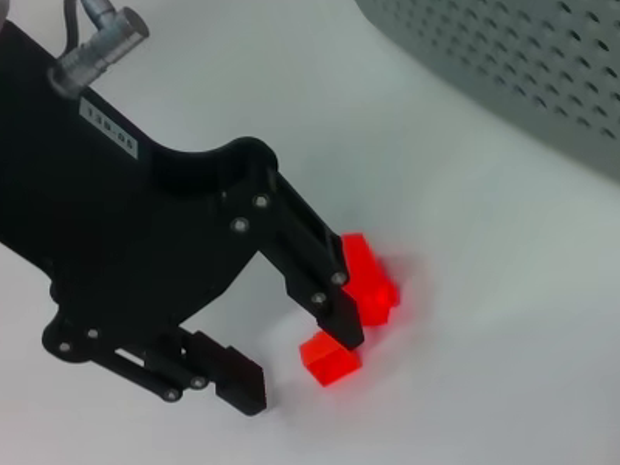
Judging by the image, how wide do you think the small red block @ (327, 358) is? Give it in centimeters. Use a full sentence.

The breadth of the small red block @ (327, 358) is about 1.4 cm.

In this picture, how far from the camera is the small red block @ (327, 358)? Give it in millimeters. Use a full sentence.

The depth of the small red block @ (327, 358) is 312 mm.

